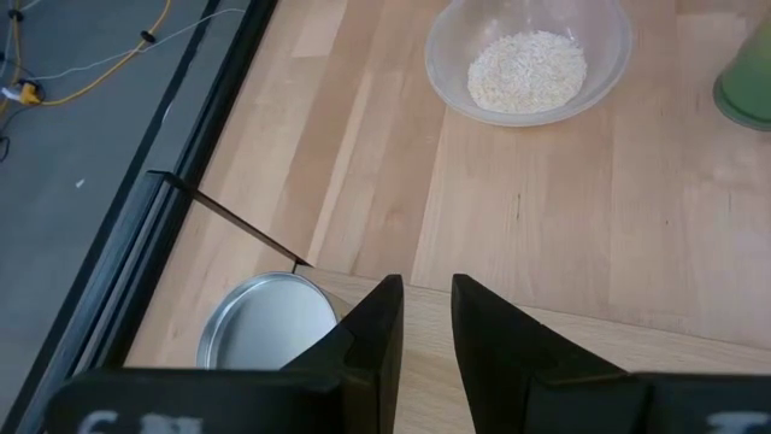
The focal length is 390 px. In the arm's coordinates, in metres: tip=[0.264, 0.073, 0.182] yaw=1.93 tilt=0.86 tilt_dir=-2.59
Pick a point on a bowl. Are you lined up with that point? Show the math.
Bowl: pixel (475, 22)
Spot straight below the gripper: (466, 373)
Offset right in the picture: about 0.039 m
Offset up in the picture: about 0.292 m
Picture right, in the arm's axes = (cos(yaw), sin(yaw)) = (cos(1.93), sin(1.93)) = (-0.352, 0.936)
Picture up, in the arm's axes = (-sin(yaw), cos(yaw)) = (-0.936, -0.352)
Move = offset right * picture right + offset up * picture up = 0.039 * (-0.352, 0.936) + 0.292 * (-0.936, -0.352) = (-0.287, -0.066) m
New position = tip + move = (0.264, 0.073) + (-0.287, -0.066) = (-0.023, 0.007) m
Distance to move = sqrt((-0.287)^2 + (-0.066)^2) = 0.294 m
Lined up (within 0.02 m)? 0.294 >= 0.02, so no
